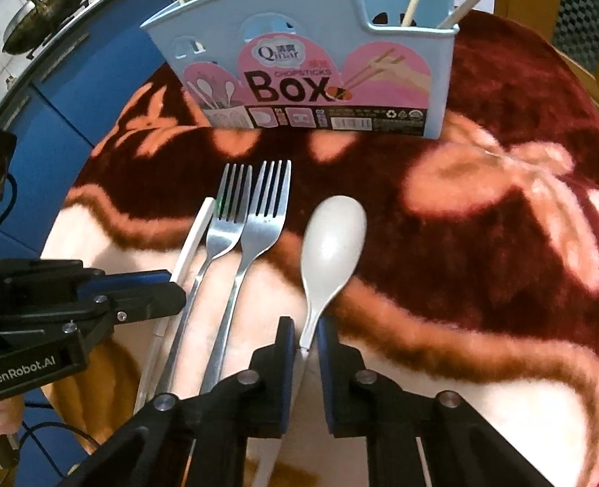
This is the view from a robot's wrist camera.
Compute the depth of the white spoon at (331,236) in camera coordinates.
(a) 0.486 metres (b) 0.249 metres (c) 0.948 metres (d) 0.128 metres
d

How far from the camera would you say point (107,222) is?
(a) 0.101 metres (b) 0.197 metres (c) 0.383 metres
b

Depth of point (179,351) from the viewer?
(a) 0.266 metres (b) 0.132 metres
b

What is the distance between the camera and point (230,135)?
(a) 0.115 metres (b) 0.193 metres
b

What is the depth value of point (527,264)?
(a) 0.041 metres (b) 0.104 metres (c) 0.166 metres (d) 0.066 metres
b

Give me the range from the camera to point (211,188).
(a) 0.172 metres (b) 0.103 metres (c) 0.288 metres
a

